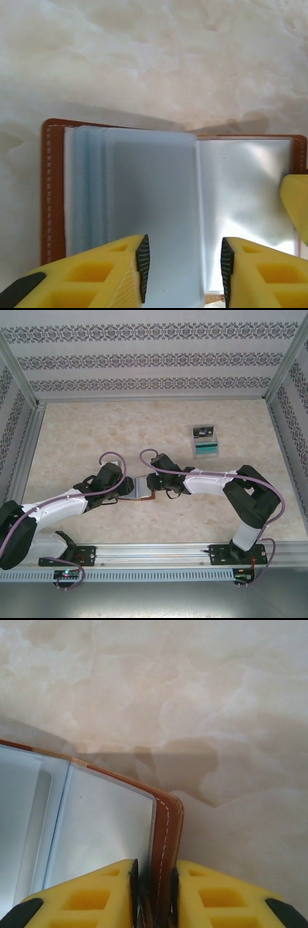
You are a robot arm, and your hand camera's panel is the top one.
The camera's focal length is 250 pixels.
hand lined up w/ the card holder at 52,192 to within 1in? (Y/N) N
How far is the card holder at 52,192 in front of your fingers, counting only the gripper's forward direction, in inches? 1.1in
